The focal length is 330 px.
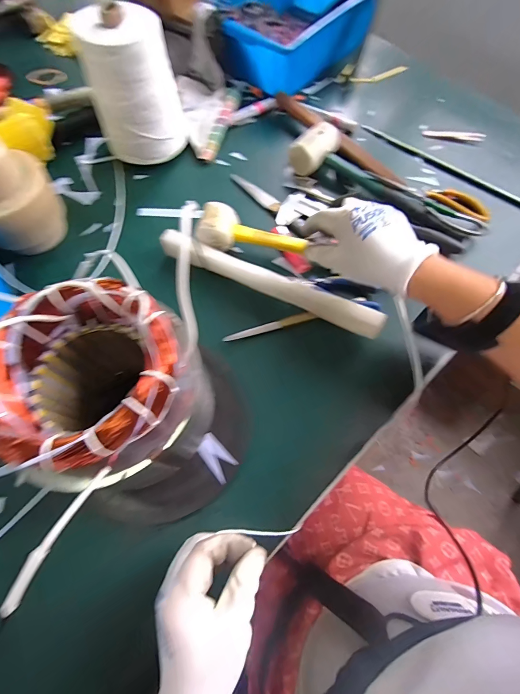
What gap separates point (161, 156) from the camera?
1.690ft

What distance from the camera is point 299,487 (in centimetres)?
37.7

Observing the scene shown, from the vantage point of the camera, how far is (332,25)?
1.861ft

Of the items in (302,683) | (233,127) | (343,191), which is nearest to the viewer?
(302,683)

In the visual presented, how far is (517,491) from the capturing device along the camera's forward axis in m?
1.060

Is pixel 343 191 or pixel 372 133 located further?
pixel 372 133

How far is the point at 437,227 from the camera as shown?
463mm

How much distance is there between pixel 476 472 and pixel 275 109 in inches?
46.57

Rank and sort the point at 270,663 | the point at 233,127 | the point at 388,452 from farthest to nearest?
the point at 388,452
the point at 233,127
the point at 270,663

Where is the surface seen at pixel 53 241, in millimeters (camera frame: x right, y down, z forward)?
(-286, -146, 459)

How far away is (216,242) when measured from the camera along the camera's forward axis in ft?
1.400

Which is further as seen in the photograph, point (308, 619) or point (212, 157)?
point (212, 157)

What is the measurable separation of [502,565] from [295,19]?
1030mm

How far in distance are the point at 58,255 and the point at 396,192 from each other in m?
0.505

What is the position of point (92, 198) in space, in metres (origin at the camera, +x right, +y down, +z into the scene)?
(-0.256, -0.226, 0.505)

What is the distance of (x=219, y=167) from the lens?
531 mm

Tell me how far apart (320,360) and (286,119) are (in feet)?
1.509

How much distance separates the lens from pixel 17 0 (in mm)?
665

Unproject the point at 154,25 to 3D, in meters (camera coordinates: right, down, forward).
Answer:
(-0.134, -0.408, 0.419)

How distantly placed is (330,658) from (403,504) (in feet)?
0.718

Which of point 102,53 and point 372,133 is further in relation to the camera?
point 372,133

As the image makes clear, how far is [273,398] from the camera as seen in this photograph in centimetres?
40.4

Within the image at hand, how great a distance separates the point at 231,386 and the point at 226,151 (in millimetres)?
398
